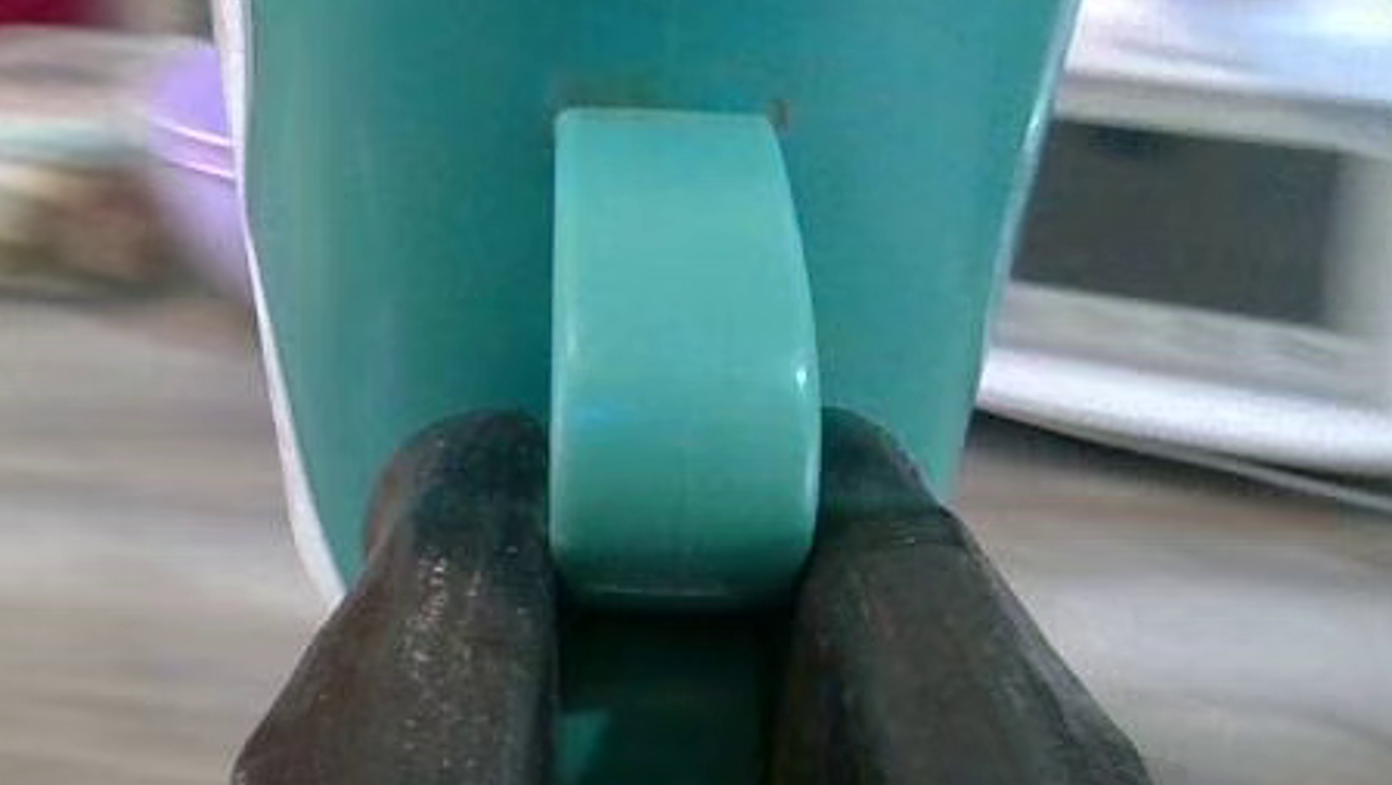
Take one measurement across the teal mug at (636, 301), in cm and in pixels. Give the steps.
Real span ~ 7.3 cm
Edge pixels: (247, 200), (970, 389)
Span in pixels = sqrt((970 - 247)**2 + (389 - 200)**2) = 747 px
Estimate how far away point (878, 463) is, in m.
0.082
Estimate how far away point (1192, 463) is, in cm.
34.1
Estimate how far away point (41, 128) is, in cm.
38.3
